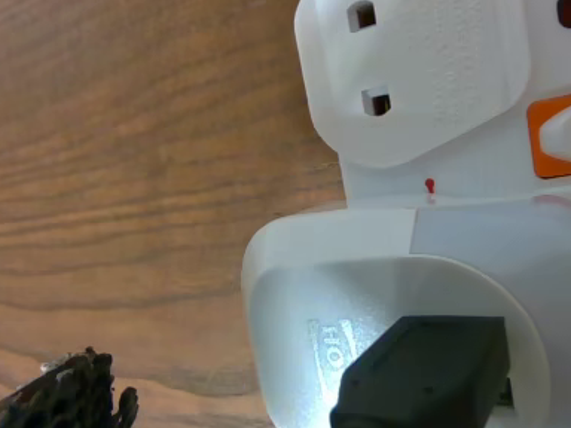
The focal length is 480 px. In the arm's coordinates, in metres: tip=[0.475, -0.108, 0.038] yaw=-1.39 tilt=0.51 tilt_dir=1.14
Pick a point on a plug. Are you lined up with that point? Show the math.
Plug: at (412, 24)
Spot straight below the gripper: (332, 379)
Error right in the picture ≈ 0.009 m
Error up in the picture ≈ 0.070 m
Picture right, in the arm's axes = (cos(yaw), sin(yaw)) = (cos(-1.39), sin(-1.39)) = (0.180, -0.984)
Picture up, in the arm's axes = (-sin(yaw), cos(yaw)) = (0.984, 0.180)
Move = error right * picture right + error up * picture up = 0.009 * (0.180, -0.984) + 0.070 * (0.984, 0.180) = (0.071, 0.004) m
Target = tip + move = (0.475, -0.108) + (0.071, 0.004) = (0.546, -0.104) m
Length of the move = sqrt(0.071^2 + 0.004^2) = 0.071 m
Lined up (within 0.02 m)? 0.071 >= 0.02, so no
